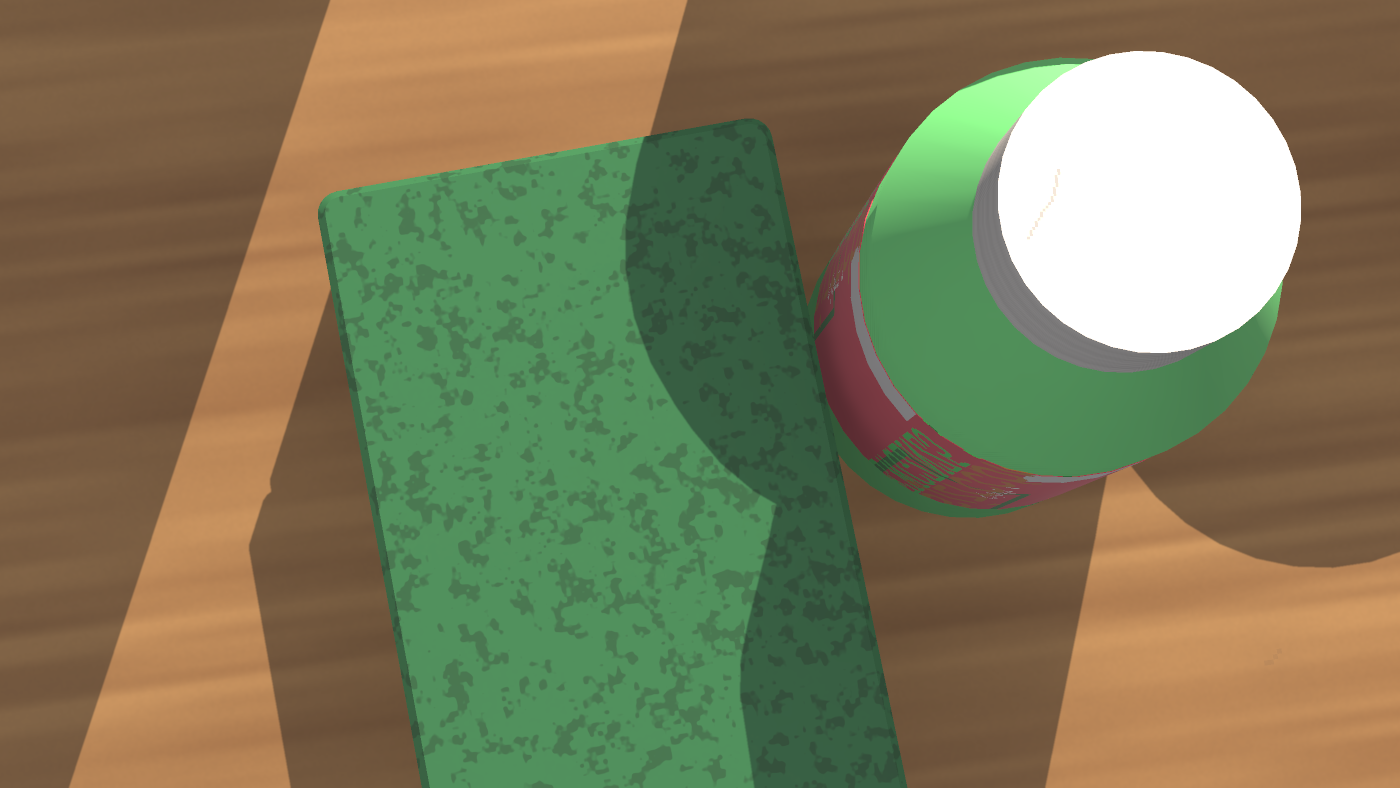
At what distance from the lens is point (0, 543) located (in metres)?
0.30

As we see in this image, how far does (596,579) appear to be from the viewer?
0.28 metres

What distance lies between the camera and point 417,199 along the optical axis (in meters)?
0.28

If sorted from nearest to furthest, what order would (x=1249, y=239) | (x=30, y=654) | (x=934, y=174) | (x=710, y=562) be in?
(x=1249, y=239)
(x=934, y=174)
(x=710, y=562)
(x=30, y=654)

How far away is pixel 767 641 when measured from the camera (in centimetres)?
27.7

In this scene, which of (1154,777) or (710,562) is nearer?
(710,562)

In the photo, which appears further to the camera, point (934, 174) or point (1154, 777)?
point (1154, 777)

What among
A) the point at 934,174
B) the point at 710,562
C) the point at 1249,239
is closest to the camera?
the point at 1249,239

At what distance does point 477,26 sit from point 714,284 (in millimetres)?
61

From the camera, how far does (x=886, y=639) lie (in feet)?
1.02

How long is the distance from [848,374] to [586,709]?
0.05 metres

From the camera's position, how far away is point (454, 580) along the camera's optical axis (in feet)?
0.91

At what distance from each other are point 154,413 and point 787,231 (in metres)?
0.09

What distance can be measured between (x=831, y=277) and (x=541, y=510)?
1.85 inches

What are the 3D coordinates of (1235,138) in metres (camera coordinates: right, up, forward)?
(0.052, 0.025, 0.222)

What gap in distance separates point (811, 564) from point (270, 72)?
105 mm

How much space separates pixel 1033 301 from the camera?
0.723ft

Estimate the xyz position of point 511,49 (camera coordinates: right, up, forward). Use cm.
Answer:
(-2.6, 4.8, 31.8)

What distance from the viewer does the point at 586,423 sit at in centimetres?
28.0

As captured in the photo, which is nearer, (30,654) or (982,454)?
(982,454)

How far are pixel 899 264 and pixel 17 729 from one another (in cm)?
13.8

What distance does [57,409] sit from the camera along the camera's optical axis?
307 mm

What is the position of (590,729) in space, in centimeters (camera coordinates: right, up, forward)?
(-1.3, -4.1, 27.5)
